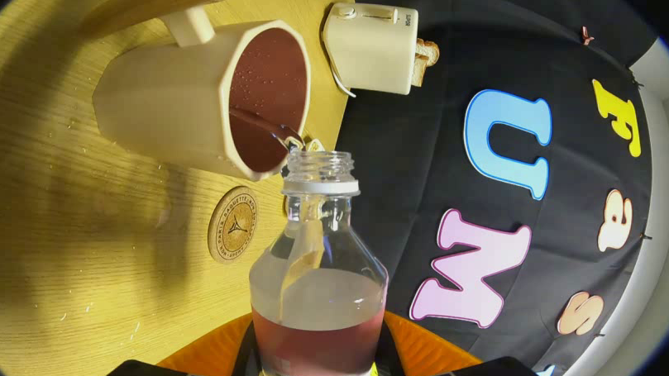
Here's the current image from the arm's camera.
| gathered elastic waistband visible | no |
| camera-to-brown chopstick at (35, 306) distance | brown chopstick not found |
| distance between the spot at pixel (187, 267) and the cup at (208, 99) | 18.6 cm |
